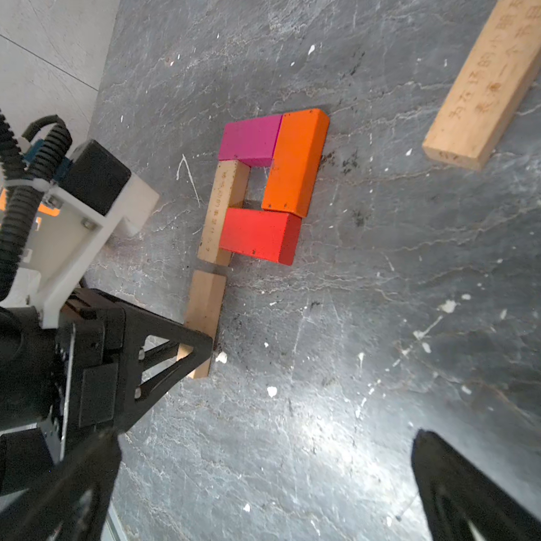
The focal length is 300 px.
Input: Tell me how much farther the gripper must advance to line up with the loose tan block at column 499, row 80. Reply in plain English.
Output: The axial distance from the jaws to the loose tan block at column 499, row 80 is 3.2 inches.
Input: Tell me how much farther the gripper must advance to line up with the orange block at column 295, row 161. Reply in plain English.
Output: The axial distance from the jaws to the orange block at column 295, row 161 is 5.4 inches.
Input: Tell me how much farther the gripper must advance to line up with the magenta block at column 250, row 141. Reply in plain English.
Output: The axial distance from the jaws to the magenta block at column 250, row 141 is 6.9 inches.
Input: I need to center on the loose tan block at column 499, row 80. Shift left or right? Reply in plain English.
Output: Measured against the claw, the loose tan block at column 499, row 80 lies right.
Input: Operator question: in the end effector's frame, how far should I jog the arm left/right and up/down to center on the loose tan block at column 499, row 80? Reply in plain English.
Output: The in-plane displacement from the gripper axis to the loose tan block at column 499, row 80 amounts to 3.7 inches to the right and 3.8 inches up.
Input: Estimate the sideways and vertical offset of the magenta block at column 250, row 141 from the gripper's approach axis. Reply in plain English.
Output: The in-plane displacement from the gripper axis to the magenta block at column 250, row 141 amounts to 0.6 inches to the left and 2.7 inches up.
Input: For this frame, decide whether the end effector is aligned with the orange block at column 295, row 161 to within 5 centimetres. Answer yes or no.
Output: no
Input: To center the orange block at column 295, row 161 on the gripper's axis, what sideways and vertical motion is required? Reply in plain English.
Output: The sideways and vertical offset from the gripper's axis to the orange block at column 295, row 161 is 0.6 inches to the right and 2.4 inches up.
